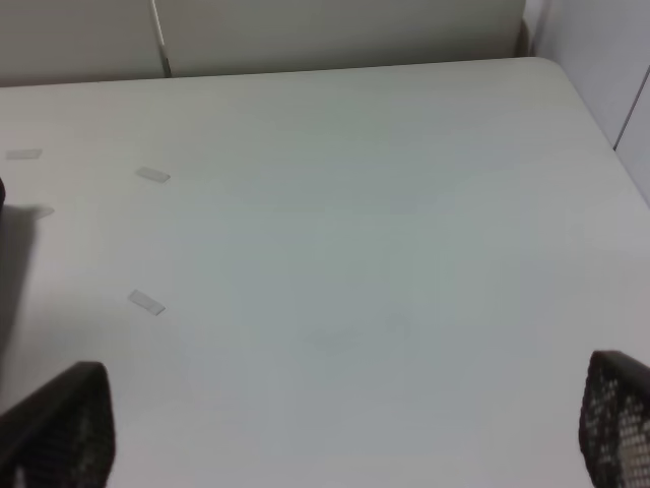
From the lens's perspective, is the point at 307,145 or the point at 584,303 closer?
the point at 584,303

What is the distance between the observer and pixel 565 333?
0.44m

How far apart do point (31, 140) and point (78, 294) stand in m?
0.22

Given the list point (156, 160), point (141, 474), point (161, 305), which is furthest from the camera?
point (156, 160)

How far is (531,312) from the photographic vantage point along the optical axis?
45.2 centimetres

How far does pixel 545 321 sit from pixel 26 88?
1.894 feet

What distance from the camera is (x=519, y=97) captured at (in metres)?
0.64

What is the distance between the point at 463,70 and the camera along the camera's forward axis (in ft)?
2.24

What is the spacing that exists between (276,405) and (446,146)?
0.31m

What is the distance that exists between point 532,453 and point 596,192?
0.26m

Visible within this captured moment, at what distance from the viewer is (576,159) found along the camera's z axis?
0.57 meters

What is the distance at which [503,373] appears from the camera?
0.42 m

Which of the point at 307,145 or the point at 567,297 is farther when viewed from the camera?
the point at 307,145

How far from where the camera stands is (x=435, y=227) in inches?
20.24

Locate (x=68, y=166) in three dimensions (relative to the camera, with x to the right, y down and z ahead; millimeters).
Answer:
(-238, -72, 574)

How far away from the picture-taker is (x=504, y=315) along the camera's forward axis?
0.45m

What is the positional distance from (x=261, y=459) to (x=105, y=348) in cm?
14.1

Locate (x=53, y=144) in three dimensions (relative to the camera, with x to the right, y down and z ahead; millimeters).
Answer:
(-262, -96, 598)

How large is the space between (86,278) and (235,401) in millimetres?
164

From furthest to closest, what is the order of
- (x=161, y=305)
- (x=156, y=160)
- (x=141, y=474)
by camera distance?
(x=156, y=160) > (x=161, y=305) > (x=141, y=474)

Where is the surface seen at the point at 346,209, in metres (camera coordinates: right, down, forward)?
(0.017, -0.030, 0.530)

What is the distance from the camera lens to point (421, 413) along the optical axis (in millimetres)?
397

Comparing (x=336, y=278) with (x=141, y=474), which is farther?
(x=336, y=278)
